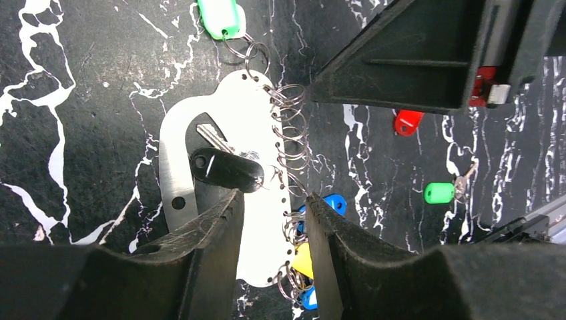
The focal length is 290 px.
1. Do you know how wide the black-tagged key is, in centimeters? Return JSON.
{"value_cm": 2.2}
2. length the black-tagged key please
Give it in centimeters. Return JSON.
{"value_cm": 5.2}
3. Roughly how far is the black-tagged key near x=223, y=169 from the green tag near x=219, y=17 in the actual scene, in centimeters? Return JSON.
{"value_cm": 9.1}
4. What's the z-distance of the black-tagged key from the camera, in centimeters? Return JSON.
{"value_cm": 18.4}
